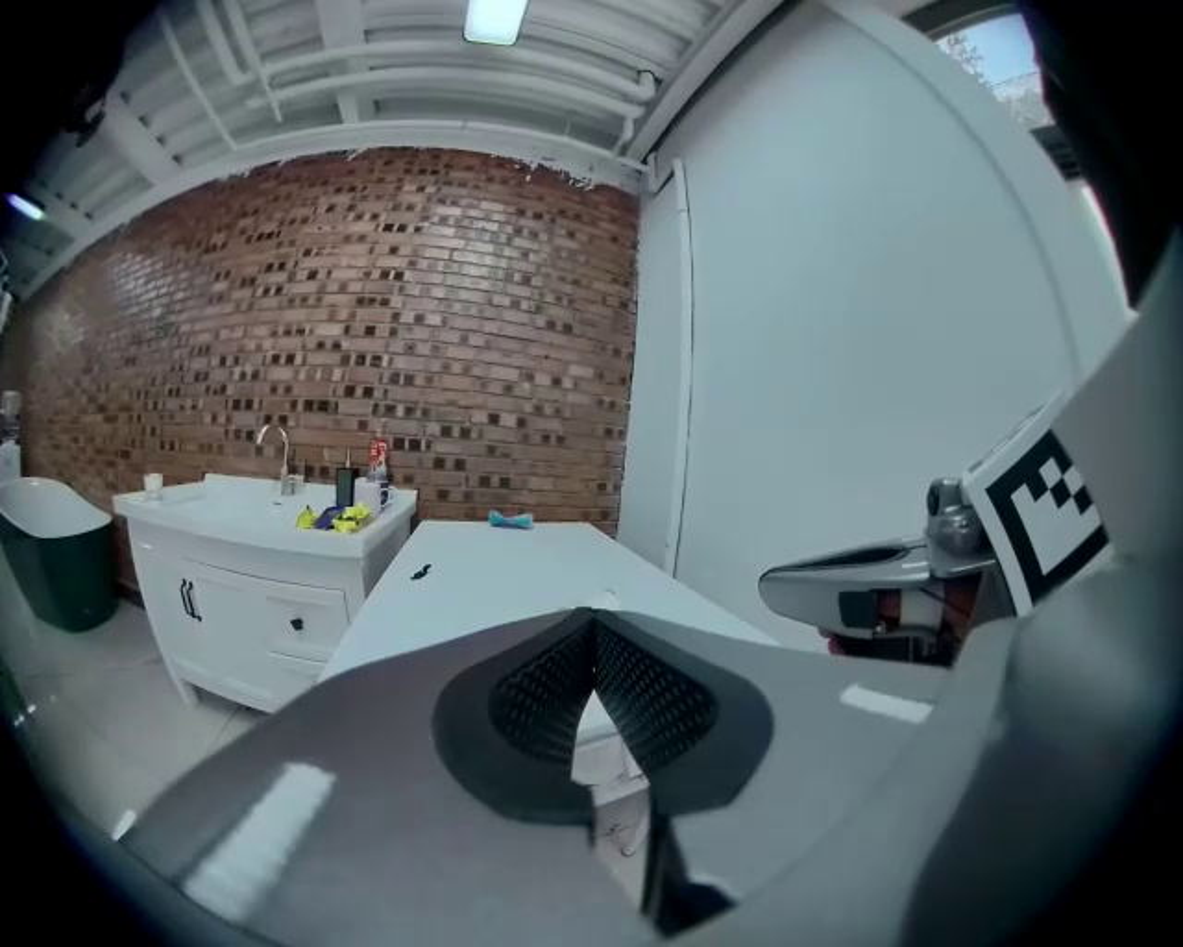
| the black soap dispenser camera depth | 76.3 cm |
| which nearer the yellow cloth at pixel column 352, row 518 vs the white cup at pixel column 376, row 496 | the yellow cloth |
